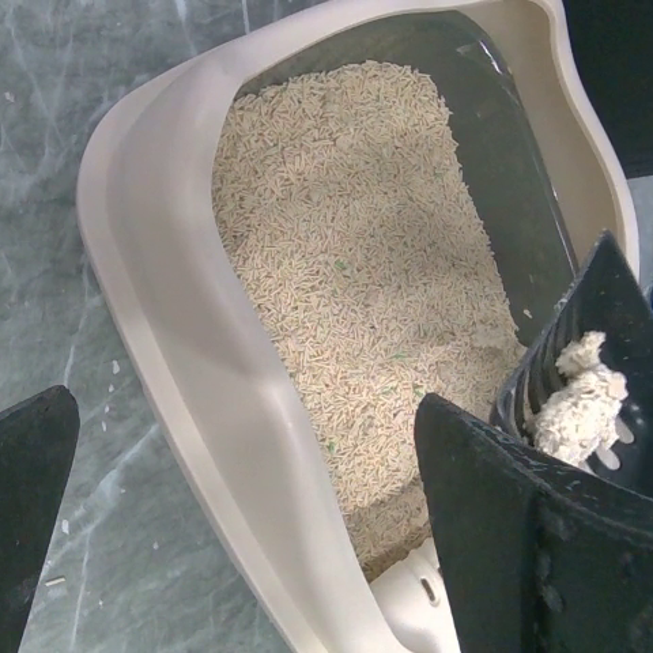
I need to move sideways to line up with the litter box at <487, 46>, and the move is 5.1 inches to the right.
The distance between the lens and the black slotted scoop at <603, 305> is 9.1 inches.
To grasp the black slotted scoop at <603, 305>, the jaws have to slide right.
